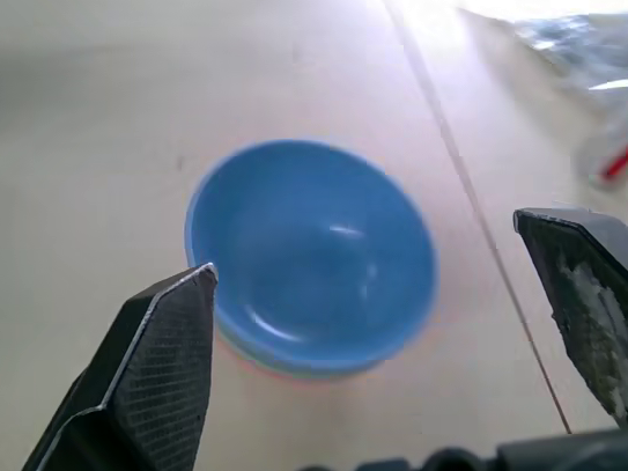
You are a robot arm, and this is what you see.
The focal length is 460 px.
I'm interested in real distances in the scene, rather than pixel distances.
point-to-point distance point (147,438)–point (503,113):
17.3 inches
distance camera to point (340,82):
16.2 inches
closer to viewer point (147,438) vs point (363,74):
Point (147,438)
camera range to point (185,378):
3.3 inches
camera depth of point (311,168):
10.9 inches
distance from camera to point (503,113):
16.8 inches
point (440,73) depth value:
17.5 inches
